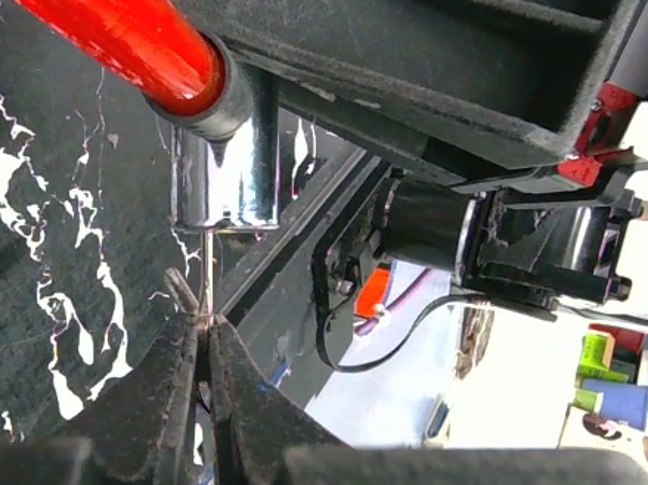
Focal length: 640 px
From the surface at (96, 320), how far is the surface at (446, 264) in mm? Answer: 279 mm.
how far apart the surface at (622, 341) and the surface at (8, 155)
Report lengths in mm. Answer: 3541 mm.
How do the surface at (430, 127) and the surface at (96, 320) compare, which is closer to the camera? Answer: The surface at (430, 127).
What's the camera depth reading for the surface at (459, 320) in mm? Answer: 921 mm.
distance from camera to the surface at (622, 341) in mm? Answer: 3334 mm.
